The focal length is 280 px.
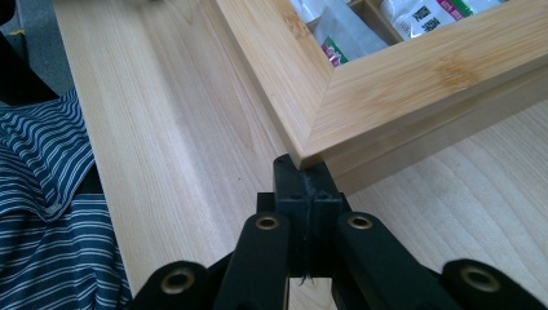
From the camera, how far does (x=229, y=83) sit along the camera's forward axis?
23.4 cm

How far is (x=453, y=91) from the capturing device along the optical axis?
88mm

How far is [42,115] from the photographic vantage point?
0.322 metres

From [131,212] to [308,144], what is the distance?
17.9cm

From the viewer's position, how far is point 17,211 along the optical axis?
218 millimetres

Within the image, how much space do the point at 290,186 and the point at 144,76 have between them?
221 millimetres

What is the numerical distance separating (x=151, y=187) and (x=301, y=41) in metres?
0.168

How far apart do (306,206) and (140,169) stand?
0.603 ft

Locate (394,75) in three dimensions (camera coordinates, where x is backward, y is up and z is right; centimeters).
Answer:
(-9.2, 2.6, 4.0)

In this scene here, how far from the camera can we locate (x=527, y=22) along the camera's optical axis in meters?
0.095

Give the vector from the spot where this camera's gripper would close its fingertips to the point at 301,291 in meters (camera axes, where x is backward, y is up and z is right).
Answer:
(-0.064, -0.077, 0.009)

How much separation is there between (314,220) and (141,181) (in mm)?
181

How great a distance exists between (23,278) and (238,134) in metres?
0.194

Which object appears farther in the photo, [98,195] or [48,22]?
[48,22]

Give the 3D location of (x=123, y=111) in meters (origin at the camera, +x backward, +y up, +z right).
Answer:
(-0.243, 0.038, -0.130)

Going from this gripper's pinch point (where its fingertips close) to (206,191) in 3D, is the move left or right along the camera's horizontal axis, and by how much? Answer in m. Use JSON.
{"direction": "left", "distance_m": 0.058}

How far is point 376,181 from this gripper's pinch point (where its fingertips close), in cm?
9.9

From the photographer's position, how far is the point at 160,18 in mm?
271

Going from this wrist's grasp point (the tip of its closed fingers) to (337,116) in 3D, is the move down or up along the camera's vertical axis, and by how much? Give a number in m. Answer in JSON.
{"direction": "up", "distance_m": 0.021}

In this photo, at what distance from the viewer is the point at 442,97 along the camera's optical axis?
0.088 metres

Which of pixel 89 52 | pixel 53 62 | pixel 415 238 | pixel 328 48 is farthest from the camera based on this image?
pixel 53 62

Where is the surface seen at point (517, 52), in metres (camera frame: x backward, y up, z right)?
(-0.091, 0.034, 0.080)

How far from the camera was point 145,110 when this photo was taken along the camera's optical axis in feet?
0.786

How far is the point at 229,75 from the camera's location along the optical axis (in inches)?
9.30

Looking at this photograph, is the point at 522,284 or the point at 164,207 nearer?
the point at 522,284

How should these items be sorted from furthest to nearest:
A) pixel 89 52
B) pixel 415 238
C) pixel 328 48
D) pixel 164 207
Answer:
pixel 89 52, pixel 164 207, pixel 415 238, pixel 328 48

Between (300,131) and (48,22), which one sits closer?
(300,131)
